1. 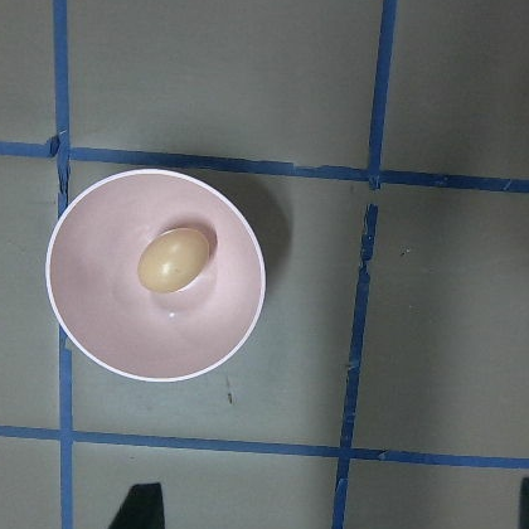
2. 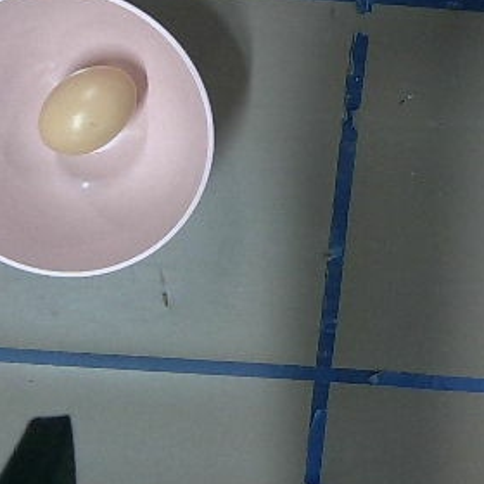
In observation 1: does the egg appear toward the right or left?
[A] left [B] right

[A] left

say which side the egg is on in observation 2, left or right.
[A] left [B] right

[A] left

